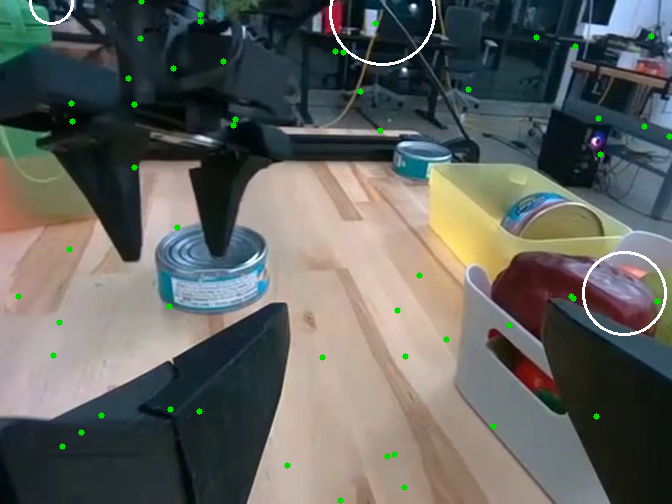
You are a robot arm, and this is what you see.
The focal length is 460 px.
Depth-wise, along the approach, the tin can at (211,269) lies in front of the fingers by 21 cm.
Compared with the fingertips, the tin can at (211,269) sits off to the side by 14 cm to the left.
